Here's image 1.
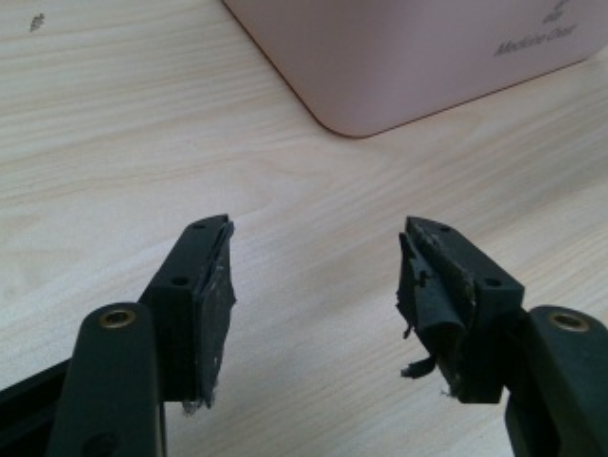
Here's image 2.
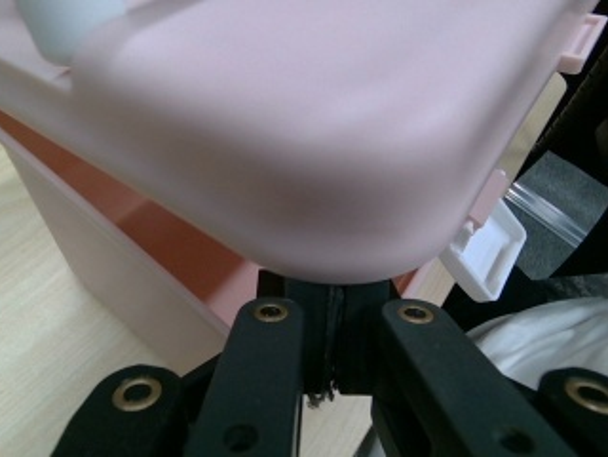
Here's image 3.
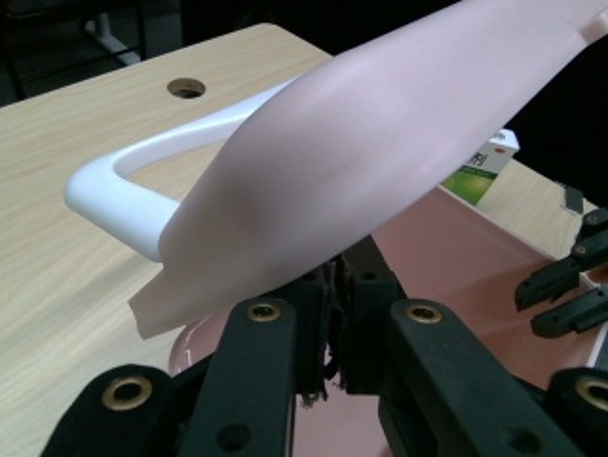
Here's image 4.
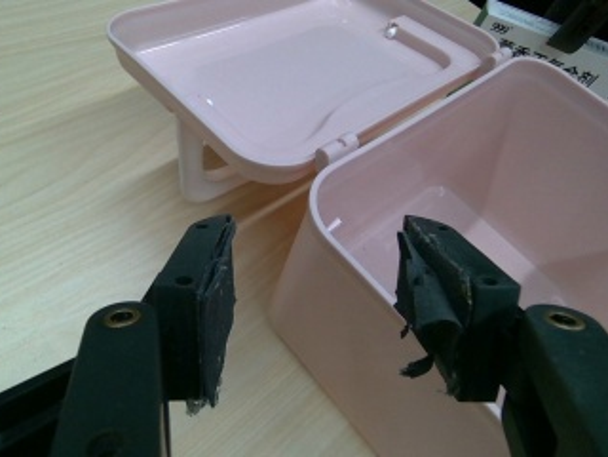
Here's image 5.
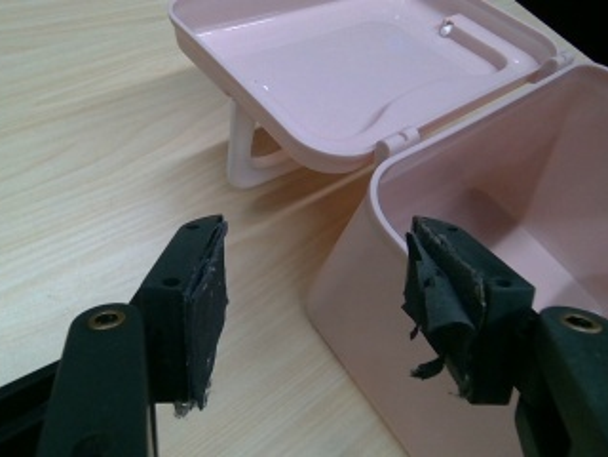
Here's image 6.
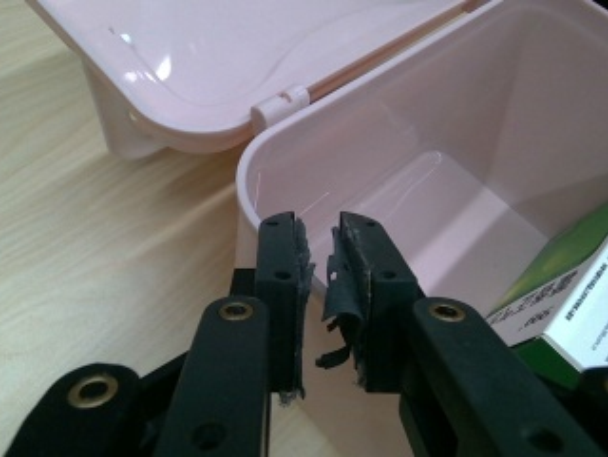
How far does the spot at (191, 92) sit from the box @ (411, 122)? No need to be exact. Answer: Roughly 12 centimetres.
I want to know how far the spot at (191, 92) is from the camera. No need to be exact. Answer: Roughly 18 centimetres.
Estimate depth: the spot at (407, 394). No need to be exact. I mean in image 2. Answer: Roughly 6 centimetres.
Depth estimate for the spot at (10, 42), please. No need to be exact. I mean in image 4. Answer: Roughly 34 centimetres.
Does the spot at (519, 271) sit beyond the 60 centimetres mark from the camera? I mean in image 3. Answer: No.
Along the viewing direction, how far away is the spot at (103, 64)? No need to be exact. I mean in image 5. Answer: Roughly 33 centimetres.
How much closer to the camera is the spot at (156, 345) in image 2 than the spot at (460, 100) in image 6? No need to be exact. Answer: 6 centimetres.
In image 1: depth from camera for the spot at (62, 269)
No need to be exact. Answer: Roughly 14 centimetres.
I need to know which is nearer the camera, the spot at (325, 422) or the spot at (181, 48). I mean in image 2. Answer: The spot at (181, 48).
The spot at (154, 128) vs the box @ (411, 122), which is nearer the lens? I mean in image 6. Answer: The spot at (154, 128).
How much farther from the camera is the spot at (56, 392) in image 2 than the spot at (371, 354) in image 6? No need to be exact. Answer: 12 centimetres.
